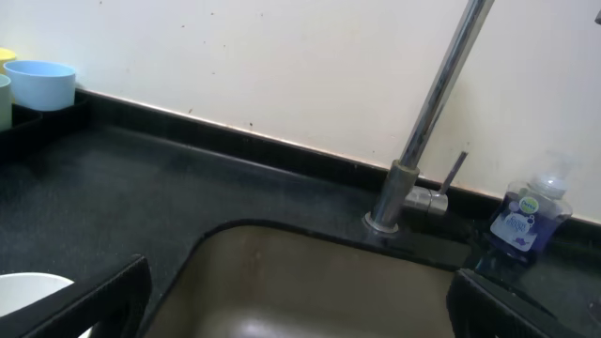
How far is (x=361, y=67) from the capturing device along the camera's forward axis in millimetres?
435

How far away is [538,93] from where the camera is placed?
17.01 inches

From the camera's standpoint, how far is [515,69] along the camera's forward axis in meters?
0.421

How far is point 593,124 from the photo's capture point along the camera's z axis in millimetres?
444

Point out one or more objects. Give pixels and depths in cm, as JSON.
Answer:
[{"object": "faucet", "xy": [424, 122], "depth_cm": 36.2}]

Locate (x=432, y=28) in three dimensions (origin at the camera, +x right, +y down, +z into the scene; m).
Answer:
(0.178, -0.191, 0.408)

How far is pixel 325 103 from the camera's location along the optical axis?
1.512 feet

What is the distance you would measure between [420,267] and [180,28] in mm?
454

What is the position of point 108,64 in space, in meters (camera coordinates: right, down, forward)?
(-0.291, -0.165, 0.466)

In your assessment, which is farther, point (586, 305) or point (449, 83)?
point (586, 305)

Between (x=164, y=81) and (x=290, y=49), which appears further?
(x=164, y=81)

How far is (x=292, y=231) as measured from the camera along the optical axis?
37.6cm

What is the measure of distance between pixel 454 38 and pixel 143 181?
1.331 feet

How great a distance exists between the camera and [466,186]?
500 millimetres

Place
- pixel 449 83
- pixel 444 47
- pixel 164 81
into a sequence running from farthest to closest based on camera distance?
1. pixel 164 81
2. pixel 444 47
3. pixel 449 83

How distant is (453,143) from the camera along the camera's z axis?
471 mm

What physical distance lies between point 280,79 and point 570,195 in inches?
19.72

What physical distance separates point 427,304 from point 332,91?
0.302 m
